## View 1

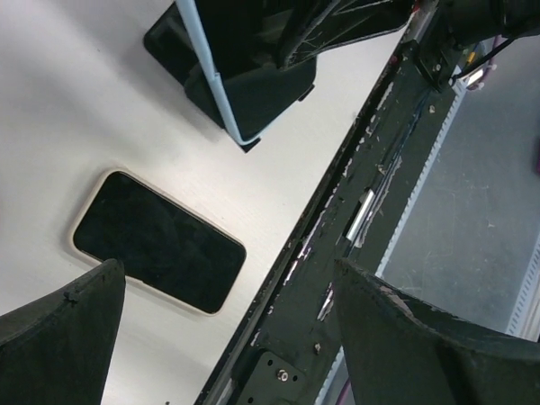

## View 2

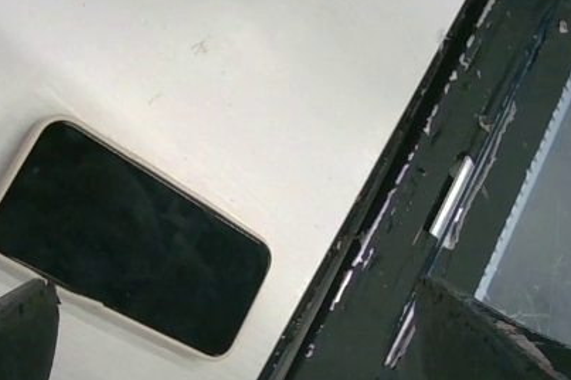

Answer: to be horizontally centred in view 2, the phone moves right.
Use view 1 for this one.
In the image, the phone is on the left.
